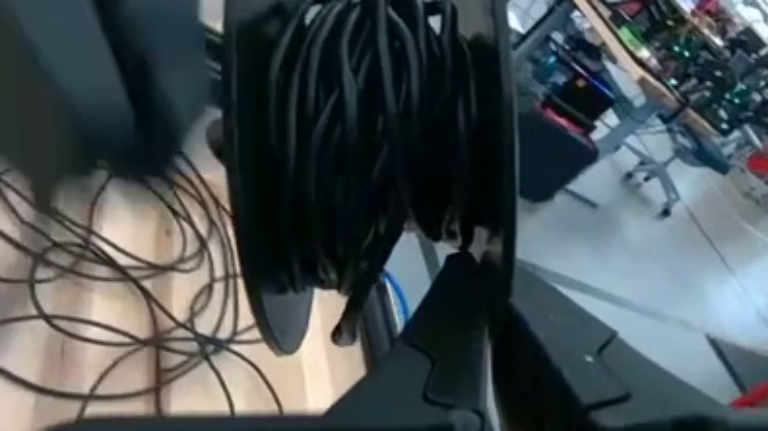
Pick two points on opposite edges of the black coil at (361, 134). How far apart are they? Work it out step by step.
Actual size ≈ 3.5 cm
Edges: (268, 130), (475, 139)
Apparent size = √((475 - 268)² + (139 - 130)²) = 207 px
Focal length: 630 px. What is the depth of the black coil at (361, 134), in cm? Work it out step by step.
Distance = focal length × actual size / apparent size = 630 × 3.5 / 207 = 10.7 cm
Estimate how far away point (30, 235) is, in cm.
33.3
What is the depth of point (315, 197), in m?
0.11
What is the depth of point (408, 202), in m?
0.11
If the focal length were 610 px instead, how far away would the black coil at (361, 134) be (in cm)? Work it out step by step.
Distance = focal length × actual size / apparent size = 610 × 3.5 / 207 = 10.3 cm
